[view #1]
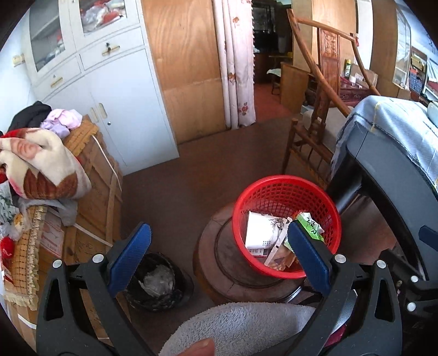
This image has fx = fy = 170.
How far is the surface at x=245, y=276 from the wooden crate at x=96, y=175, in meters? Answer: The distance is about 0.863 metres.
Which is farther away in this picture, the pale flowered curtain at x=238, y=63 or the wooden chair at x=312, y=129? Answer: The more distant is the pale flowered curtain.
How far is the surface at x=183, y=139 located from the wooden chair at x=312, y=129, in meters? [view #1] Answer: Straight line: 1.245 metres.
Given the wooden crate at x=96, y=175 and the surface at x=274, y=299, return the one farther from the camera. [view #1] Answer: The wooden crate at x=96, y=175 is the more distant one.
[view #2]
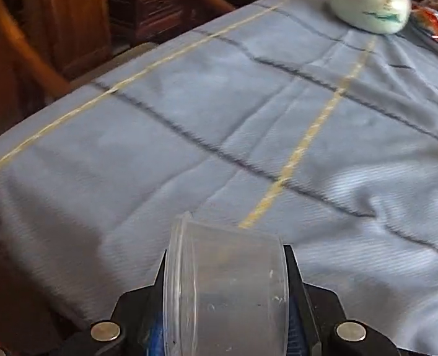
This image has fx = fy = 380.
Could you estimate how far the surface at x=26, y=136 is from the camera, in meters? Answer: Estimated at 0.246 metres.
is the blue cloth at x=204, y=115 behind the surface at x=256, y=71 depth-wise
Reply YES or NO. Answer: NO
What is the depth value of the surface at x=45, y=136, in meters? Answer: That's 0.249 metres.
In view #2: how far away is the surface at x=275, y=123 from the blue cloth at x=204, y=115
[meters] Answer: 0.060 metres or so.
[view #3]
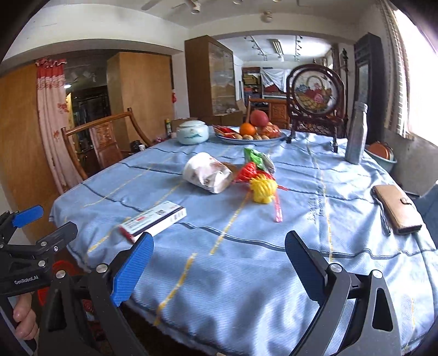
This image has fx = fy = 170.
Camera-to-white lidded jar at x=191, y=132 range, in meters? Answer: I'd say 0.630 metres.
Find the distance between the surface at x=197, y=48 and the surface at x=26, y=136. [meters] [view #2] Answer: Close to 0.207 metres.
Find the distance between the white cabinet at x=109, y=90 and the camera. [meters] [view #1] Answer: Maybe 0.743 metres.
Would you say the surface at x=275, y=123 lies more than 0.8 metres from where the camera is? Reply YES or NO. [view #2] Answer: NO
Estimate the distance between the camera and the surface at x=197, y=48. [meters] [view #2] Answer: Roughly 0.383 metres from the viewpoint.
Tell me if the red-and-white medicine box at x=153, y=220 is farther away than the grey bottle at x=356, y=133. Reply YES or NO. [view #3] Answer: NO
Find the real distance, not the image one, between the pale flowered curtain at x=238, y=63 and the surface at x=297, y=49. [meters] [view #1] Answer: Approximately 1.017 metres.
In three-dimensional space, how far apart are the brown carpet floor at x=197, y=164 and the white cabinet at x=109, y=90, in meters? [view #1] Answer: They're about 0.800 metres apart.
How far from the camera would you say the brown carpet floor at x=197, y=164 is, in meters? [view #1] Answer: Depth: 1.225 metres.
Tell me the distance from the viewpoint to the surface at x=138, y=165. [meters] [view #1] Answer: 1.194 metres from the camera.
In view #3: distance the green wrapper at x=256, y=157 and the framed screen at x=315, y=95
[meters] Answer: Around 0.478 metres, point to point.
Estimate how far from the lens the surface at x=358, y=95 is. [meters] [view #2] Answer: 0.373 metres or so.
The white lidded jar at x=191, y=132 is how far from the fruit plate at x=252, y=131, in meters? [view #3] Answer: That's roughly 0.243 metres.
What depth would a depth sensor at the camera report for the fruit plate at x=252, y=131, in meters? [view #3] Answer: The camera is 0.652 metres from the fruit plate at x=252, y=131.
